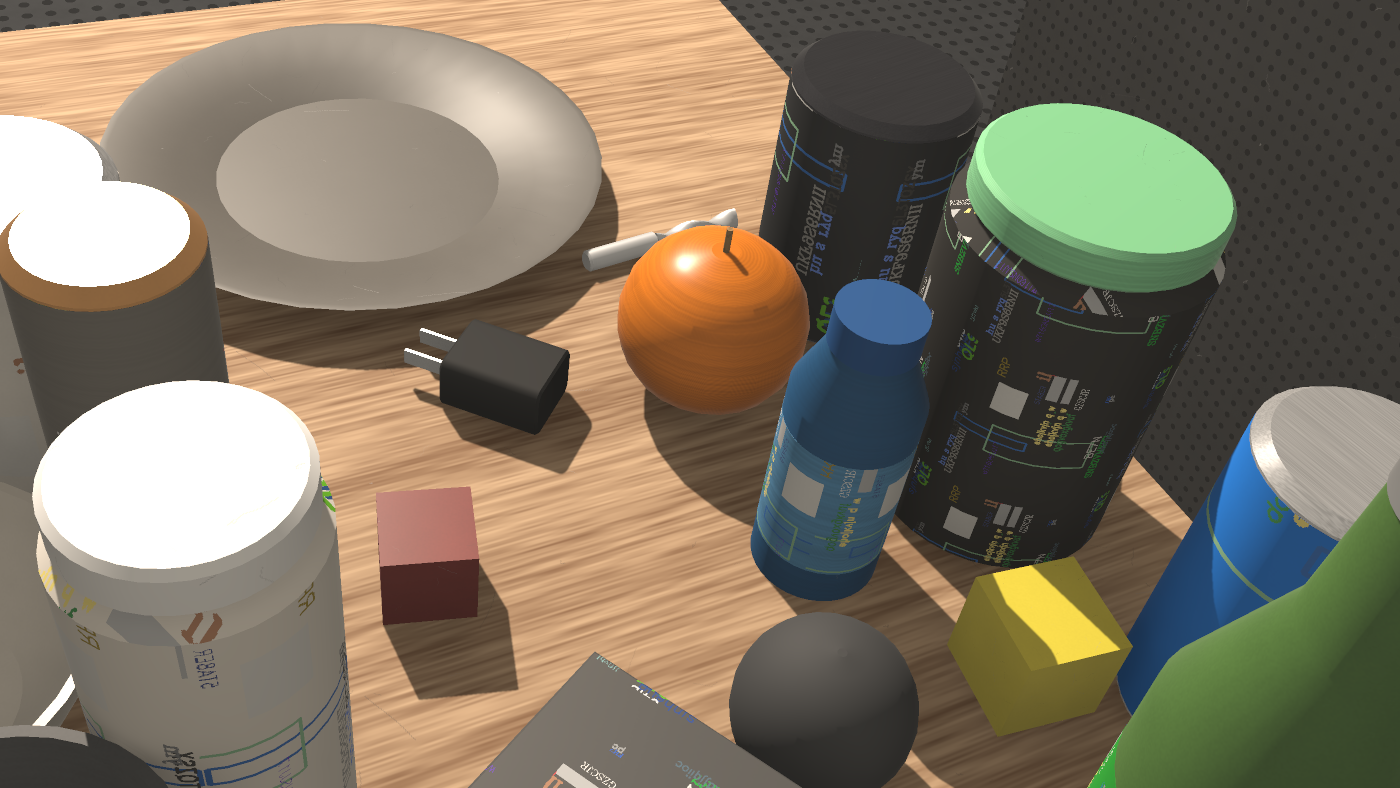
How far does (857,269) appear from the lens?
54.6 centimetres

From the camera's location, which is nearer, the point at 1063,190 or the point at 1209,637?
the point at 1209,637

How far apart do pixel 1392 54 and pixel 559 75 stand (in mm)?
438

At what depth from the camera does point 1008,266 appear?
42.3 cm

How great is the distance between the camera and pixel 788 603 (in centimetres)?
48.1

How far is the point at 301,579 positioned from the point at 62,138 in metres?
0.21

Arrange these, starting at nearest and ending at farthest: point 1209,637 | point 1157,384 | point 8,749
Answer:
point 1209,637 → point 8,749 → point 1157,384

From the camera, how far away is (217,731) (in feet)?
1.03

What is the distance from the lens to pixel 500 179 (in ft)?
2.06

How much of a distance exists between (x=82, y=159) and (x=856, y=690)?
284mm

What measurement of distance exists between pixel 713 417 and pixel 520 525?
0.09m

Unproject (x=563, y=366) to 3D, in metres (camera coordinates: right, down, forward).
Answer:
(-0.051, -0.010, 0.525)

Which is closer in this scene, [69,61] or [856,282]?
[856,282]

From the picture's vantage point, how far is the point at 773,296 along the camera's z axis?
0.50m

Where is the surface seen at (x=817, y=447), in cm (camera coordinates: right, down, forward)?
(3.7, 1.7, 43.6)

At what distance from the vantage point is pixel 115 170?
433 mm

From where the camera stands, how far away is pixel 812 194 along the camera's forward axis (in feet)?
1.75
